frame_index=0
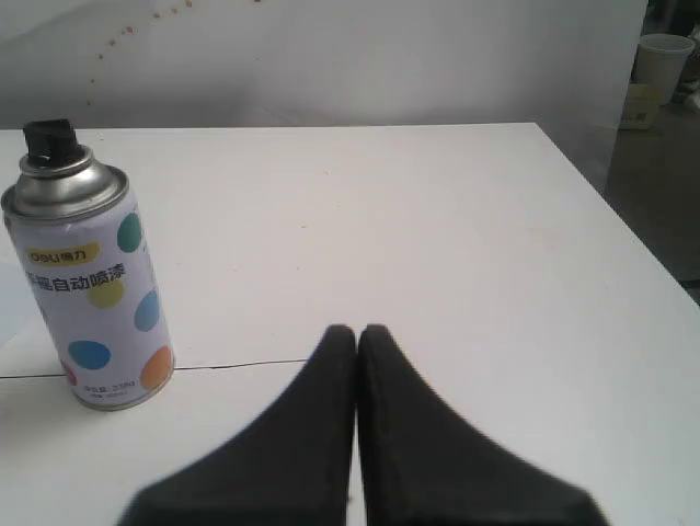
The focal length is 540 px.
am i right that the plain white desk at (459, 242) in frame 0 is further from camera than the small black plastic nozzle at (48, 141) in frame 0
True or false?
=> True
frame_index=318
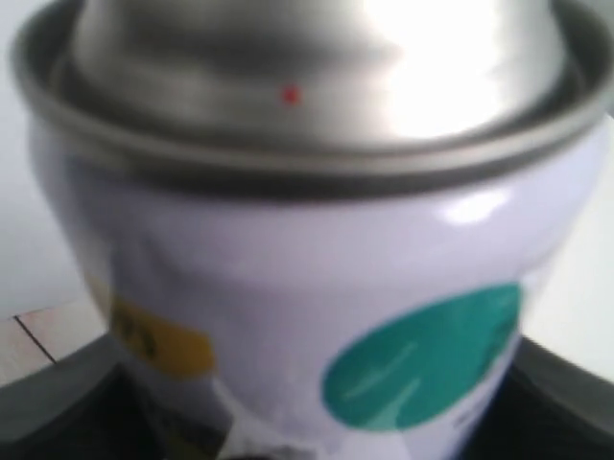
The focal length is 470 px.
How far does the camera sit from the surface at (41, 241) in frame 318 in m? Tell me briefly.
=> Close to 0.223 meters.
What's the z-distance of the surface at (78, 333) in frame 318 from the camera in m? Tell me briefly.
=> Maybe 0.212 meters.
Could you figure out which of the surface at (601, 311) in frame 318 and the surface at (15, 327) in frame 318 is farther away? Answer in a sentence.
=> It would be the surface at (601, 311) in frame 318.
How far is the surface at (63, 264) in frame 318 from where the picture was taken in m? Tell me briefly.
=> About 0.222 meters from the camera.
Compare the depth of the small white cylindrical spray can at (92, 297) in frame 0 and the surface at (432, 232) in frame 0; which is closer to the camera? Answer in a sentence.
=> The small white cylindrical spray can at (92, 297) in frame 0 is closest.
